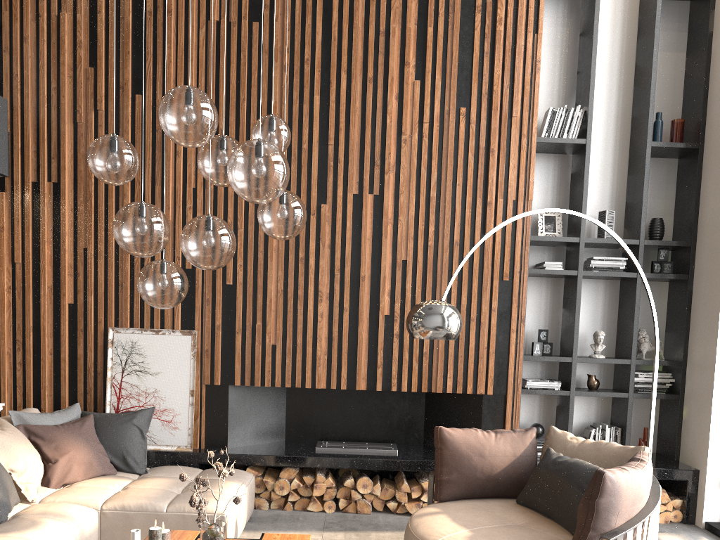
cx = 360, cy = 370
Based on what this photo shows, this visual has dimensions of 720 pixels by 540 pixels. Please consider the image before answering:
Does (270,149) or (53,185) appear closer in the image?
(270,149)

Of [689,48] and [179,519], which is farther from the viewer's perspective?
[689,48]

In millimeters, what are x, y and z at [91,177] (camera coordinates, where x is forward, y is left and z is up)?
(4994, 2177, 1563)

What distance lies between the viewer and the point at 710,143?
200 inches

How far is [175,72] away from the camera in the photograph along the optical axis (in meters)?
4.95

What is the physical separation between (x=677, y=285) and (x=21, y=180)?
5.64m

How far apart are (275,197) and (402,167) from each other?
2.92 meters

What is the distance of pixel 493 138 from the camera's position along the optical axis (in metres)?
4.98

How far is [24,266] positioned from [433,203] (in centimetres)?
340

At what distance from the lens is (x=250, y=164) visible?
7.36 ft

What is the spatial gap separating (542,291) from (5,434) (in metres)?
4.40

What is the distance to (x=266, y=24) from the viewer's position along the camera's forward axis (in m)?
4.92

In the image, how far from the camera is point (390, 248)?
16.6 feet

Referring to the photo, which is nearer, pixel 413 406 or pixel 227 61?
pixel 227 61

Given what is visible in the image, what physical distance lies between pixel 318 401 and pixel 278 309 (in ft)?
3.27

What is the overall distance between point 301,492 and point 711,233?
397 centimetres

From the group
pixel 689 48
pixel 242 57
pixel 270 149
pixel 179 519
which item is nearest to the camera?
pixel 270 149

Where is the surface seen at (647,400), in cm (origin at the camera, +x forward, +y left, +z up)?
(568, -266, -28)

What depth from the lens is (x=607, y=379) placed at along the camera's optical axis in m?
5.67

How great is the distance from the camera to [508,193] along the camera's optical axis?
16.5 feet

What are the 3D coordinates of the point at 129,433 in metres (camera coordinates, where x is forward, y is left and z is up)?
(4.67, 1.75, -0.48)

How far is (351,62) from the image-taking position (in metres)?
4.96

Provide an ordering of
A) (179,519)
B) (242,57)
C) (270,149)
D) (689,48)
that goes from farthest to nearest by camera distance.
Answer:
(689,48)
(242,57)
(179,519)
(270,149)
